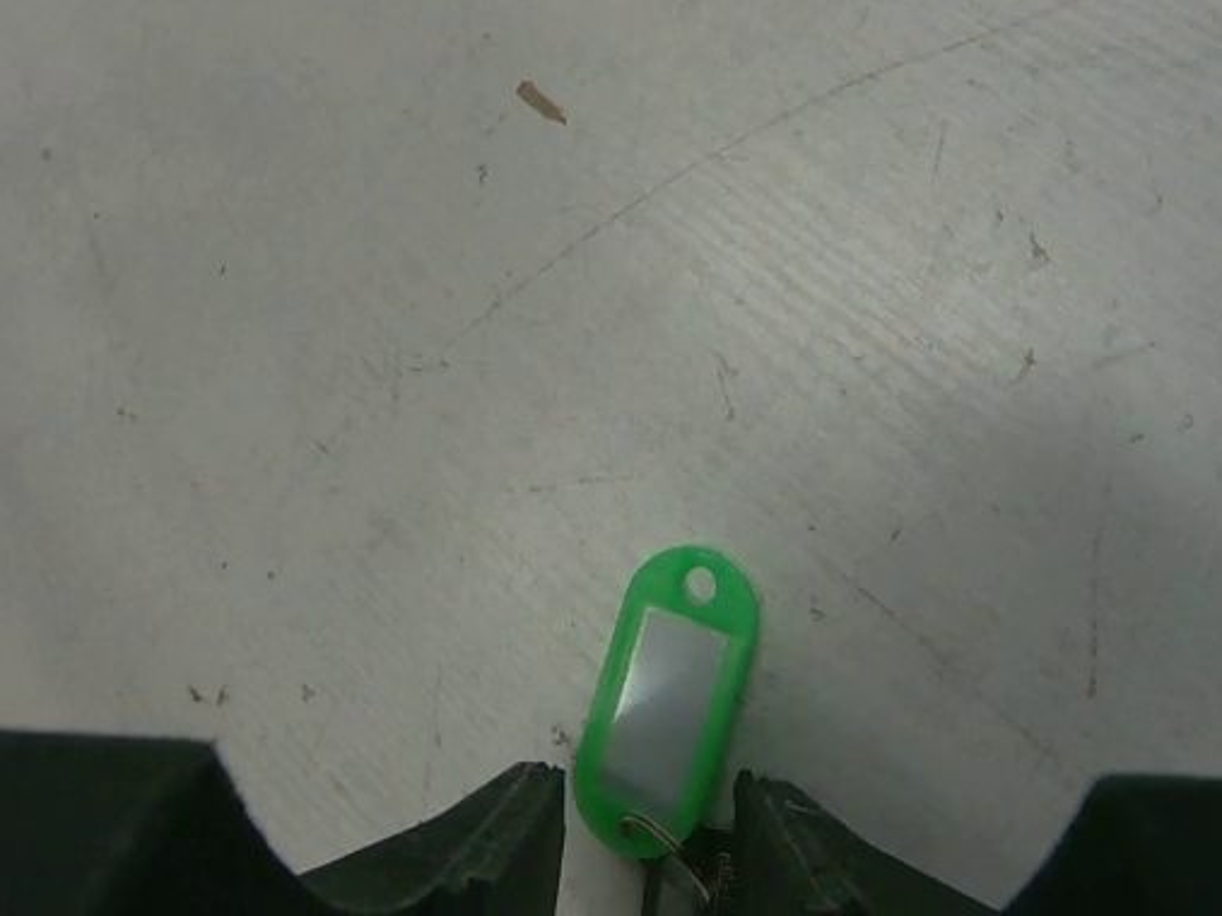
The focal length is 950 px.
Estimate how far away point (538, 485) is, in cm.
15.8
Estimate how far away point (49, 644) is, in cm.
19.0
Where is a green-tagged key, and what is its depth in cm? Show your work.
Location: (688, 625)
Edges: (622, 853), (711, 550)
Apparent size = sqrt((711 - 622)**2 + (853 - 550)**2) = 316 px
Physical size ~ 4.5 cm
Depth = focal length * physical size / apparent size = 950 * 4.5 / 316 = 13.5 cm
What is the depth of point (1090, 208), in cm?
13.4
